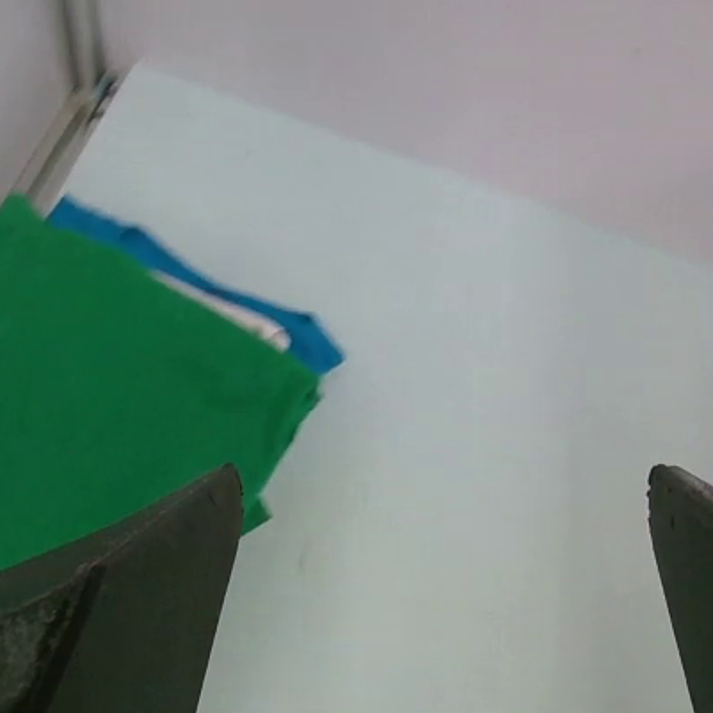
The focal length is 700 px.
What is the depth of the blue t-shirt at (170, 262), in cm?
50.1
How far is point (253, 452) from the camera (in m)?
0.408
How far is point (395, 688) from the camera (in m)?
0.438
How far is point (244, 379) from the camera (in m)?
0.413
